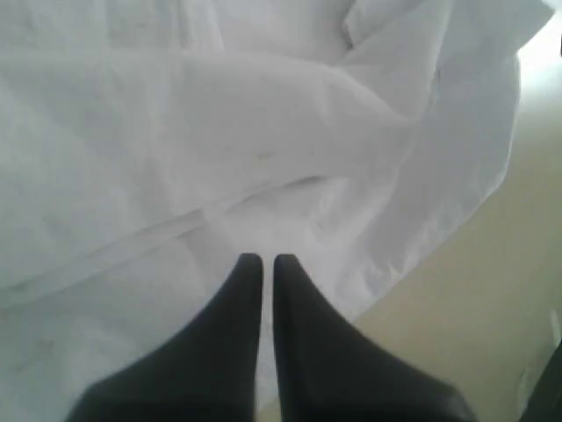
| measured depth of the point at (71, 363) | 187 millimetres |
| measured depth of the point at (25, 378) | 176 millimetres |
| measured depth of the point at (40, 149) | 180 millimetres |
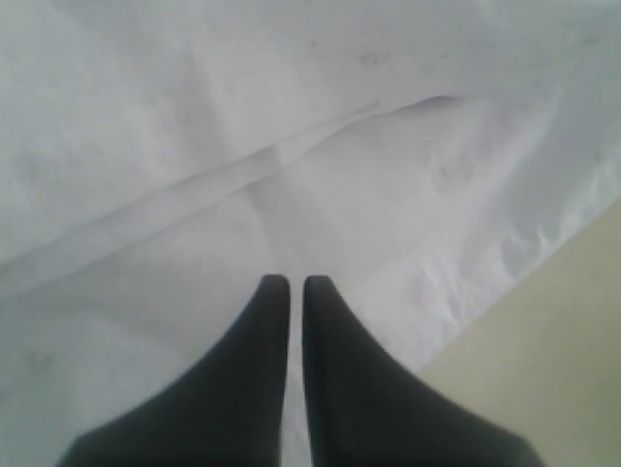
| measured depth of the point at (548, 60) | 258 millimetres |
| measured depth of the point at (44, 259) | 142 millimetres |
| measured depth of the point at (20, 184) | 136 millimetres |
